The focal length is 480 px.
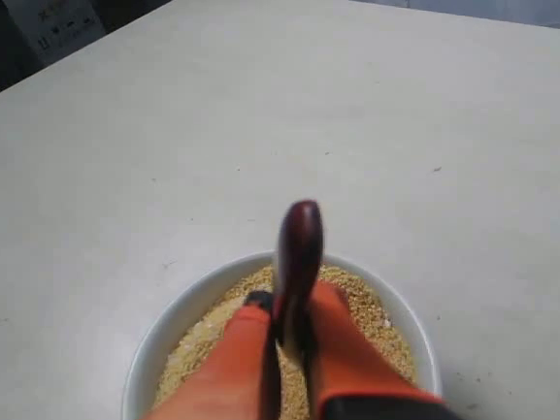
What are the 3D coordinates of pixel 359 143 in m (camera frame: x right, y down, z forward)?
(0.064, -0.054, 0.384)

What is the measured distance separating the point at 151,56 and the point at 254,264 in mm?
424

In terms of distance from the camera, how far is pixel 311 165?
376mm

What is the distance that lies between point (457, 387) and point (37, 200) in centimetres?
35.3

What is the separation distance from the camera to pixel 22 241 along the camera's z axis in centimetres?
37.5

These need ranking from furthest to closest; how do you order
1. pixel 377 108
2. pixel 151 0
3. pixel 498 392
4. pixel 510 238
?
pixel 151 0, pixel 377 108, pixel 510 238, pixel 498 392

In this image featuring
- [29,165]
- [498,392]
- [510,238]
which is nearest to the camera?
[498,392]

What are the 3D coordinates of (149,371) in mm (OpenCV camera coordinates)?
(-57, 71, 212)

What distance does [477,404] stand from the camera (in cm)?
22.7

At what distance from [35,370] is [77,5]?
4.178 ft

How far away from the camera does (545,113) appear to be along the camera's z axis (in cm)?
36.8

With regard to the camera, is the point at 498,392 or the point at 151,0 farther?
the point at 151,0

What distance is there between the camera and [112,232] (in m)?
0.363

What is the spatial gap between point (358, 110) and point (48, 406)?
12.39 inches

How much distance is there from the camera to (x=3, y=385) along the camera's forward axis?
28.5 cm

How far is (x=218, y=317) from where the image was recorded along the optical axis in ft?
0.747

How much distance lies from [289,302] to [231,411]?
0.025 metres

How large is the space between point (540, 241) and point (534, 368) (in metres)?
0.083

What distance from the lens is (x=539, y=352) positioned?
0.239 m

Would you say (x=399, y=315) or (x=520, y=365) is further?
(x=520, y=365)

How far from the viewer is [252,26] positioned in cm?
58.8

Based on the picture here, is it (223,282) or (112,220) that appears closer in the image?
(223,282)

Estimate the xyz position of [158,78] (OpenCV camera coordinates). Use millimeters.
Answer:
(-136, -148, 535)
